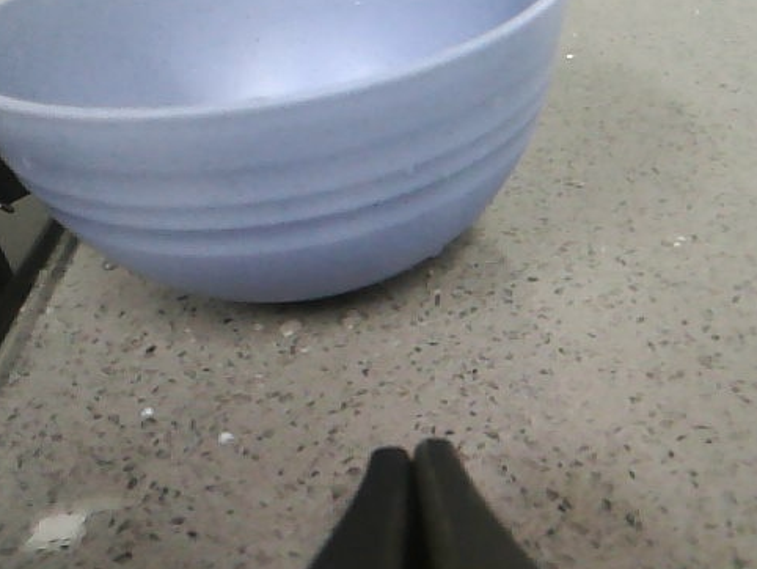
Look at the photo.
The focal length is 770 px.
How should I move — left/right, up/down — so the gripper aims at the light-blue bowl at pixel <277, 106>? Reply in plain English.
The planar move that aligns the end effector with the light-blue bowl at pixel <277, 106> is 2.4 cm left and 5.4 cm up.
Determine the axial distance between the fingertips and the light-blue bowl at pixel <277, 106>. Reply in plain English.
The light-blue bowl at pixel <277, 106> lies ahead of the gripper tips, along the gripper axis, by 3.7 cm.
